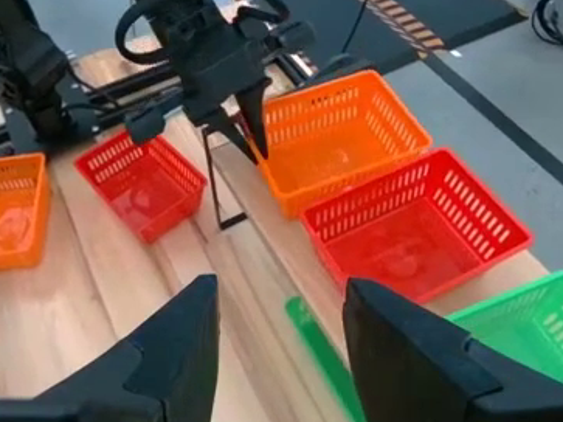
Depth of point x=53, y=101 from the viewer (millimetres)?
677
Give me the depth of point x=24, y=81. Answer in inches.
23.9
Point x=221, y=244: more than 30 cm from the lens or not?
yes
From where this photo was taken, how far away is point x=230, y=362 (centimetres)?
55.6
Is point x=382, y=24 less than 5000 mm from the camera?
yes
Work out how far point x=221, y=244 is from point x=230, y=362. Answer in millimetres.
153
